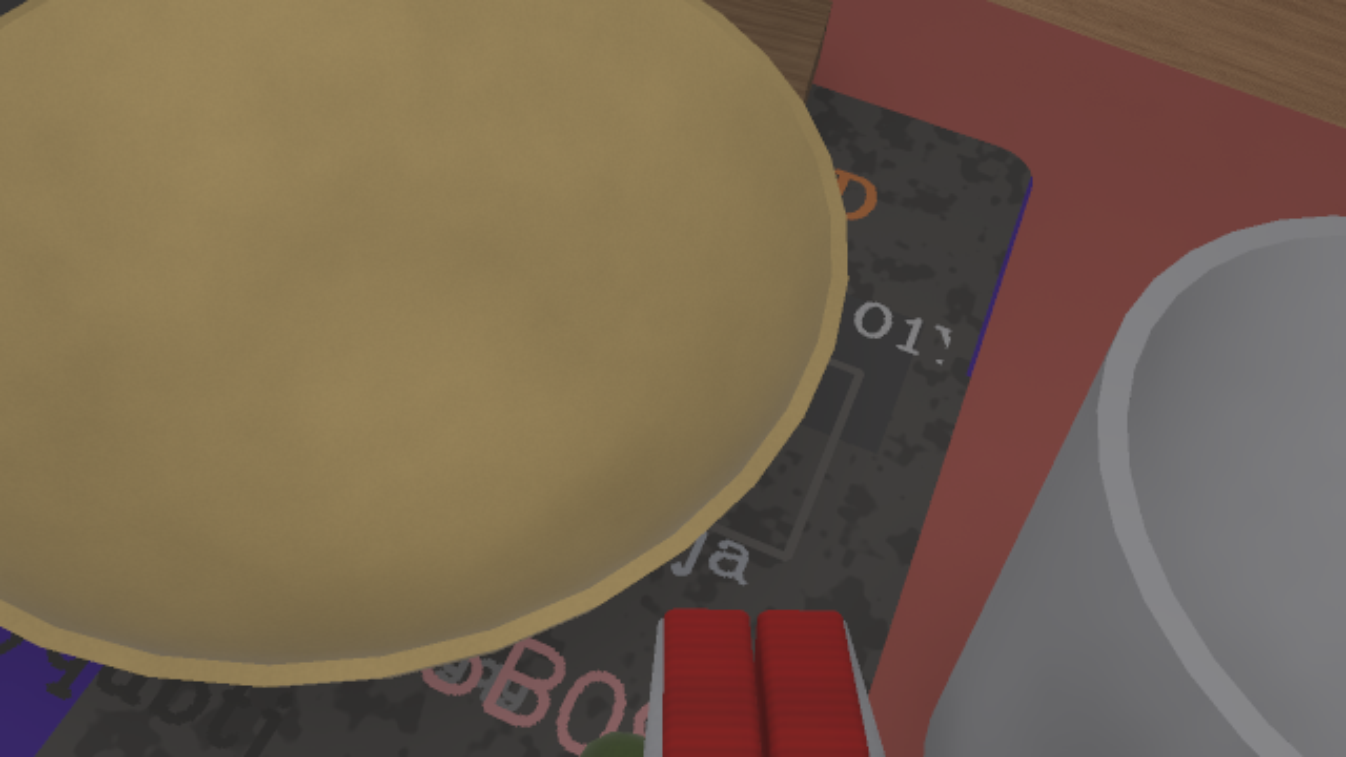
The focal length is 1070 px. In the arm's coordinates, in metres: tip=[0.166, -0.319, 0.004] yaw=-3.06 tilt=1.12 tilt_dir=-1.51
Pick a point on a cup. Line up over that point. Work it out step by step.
Cup: at (1212, 524)
Where the gripper would land, going straight down: below the picture
Gap right in the picture ≈ 0.079 m
Gap up in the picture ≈ 0.036 m
Picture right, in the arm's axes = (cos(yaw), sin(yaw)) = (cos(-3.06), sin(-3.06)) = (-0.997, -0.082)
Picture up, in the arm's axes = (-sin(yaw), cos(yaw)) = (0.082, -0.997)
Move = gap right · picture right + gap up · picture up = 0.079 · (-0.997, -0.082) + 0.036 · (0.082, -0.997) = (-0.076, -0.042) m
Goal = tip + move = (0.166, -0.319) + (-0.076, -0.042) = (0.090, -0.361) m
Distance to move = √((-0.076)² + (-0.042)²) = 0.087 m
Lined up to begin with (within 0.02 m)? 0.087 ≥ 0.02, so no
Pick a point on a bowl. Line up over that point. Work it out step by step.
Bowl: at (388, 320)
Where the gripper would land, going straight down: below the picture
Gap right in the picture ≈ -0.067 m
Gap up in the picture ≈ 0.102 m
Picture right, in the arm's axes = (cos(yaw), sin(yaw)) = (cos(-3.06), sin(-3.06)) = (-0.997, -0.082)
Picture up, in the arm's axes = (-sin(yaw), cos(yaw)) = (0.082, -0.997)
Move = gap right · picture right + gap up · picture up = -0.067 · (-0.997, -0.082) + 0.102 · (0.082, -0.997) = (0.075, -0.096) m
Goal = tip + move = (0.166, -0.319) + (0.075, -0.096) = (0.241, -0.415) m
Distance to move = √(0.075² + (-0.096)²) = 0.122 m
Lined up to begin with (within 0.02 m)? 0.122 ≥ 0.02, so no
